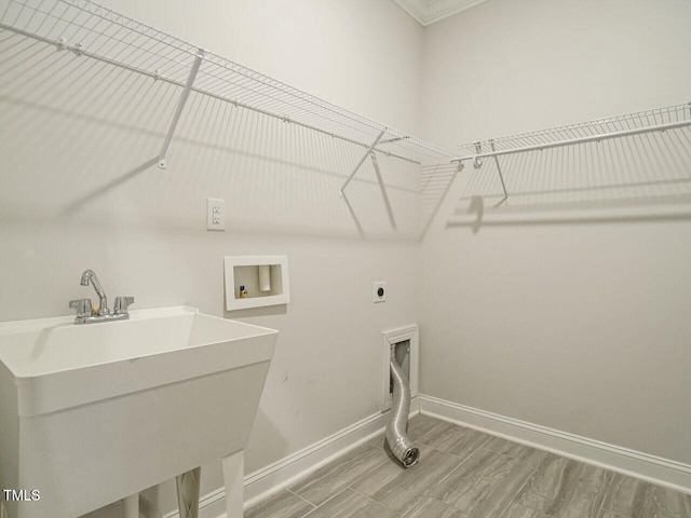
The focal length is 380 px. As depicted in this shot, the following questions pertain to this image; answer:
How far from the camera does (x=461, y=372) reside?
2309 mm

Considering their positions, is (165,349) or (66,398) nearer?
(66,398)

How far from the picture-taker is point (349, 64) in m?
1.93

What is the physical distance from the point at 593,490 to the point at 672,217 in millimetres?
1240

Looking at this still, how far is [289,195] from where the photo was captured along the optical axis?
166 centimetres

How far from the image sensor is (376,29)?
2.10m

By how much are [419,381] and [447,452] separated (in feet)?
1.83

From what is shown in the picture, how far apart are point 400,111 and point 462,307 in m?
1.24

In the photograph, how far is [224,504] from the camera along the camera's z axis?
1441 mm

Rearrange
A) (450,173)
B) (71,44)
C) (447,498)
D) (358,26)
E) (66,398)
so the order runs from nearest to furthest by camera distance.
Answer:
(66,398)
(71,44)
(447,498)
(358,26)
(450,173)

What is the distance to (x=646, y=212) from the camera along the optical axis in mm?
1723

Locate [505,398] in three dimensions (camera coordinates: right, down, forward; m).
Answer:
(0.90, 0.79, 2.14)

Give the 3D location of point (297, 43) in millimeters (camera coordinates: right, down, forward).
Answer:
(-212, -949, 1674)

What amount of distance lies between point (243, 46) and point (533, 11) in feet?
5.22

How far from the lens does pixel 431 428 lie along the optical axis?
222cm

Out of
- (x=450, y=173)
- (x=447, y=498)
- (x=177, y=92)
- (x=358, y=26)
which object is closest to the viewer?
(x=177, y=92)

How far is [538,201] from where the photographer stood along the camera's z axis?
2.01 m

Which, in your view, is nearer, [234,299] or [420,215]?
[234,299]

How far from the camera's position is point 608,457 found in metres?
1.82

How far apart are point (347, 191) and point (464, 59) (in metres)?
1.16

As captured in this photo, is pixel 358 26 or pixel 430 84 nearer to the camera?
pixel 358 26

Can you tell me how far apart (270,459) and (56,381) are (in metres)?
1.16

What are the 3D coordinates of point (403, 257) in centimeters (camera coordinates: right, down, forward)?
(36, -1, 234)
